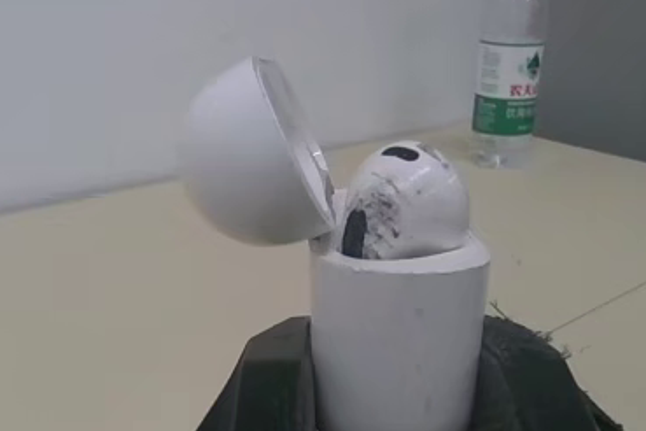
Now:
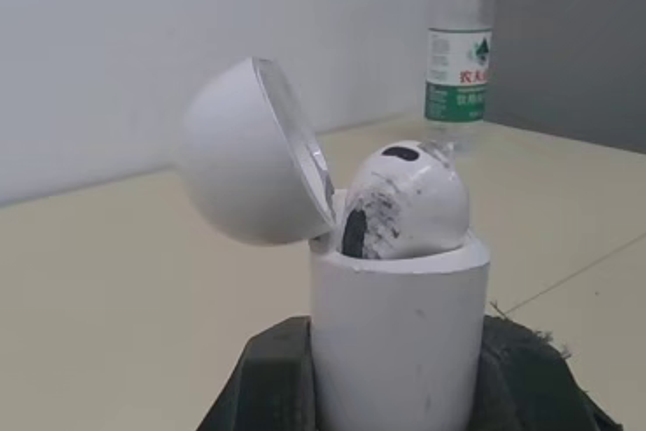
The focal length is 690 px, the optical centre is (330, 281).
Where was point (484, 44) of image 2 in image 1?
[535, 58]
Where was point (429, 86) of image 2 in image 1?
[478, 99]
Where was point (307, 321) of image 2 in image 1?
on the gripper
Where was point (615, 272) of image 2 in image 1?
out of view
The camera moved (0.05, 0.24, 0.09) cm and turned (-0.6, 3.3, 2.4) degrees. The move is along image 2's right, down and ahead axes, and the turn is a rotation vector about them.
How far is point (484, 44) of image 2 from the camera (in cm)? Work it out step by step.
Same point in image 1: (535, 58)
Lens distortion: small
With the camera's turn undone = (535, 58) rotated by (0.6, -3.3, -2.4) degrees = (484, 46)
Disparity in y = 46 − 44 = 2 px, too small to triangulate
Depth ≈ 67.9 cm
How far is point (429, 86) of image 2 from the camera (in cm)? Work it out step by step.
Same point in image 1: (478, 99)
Lens distortion: small
With the camera's turn undone = (478, 99) rotated by (0.6, -3.3, -2.4) degrees = (429, 88)
Disparity in y = 88 − 86 = 2 px, too small to triangulate
Depth ≈ 71.1 cm
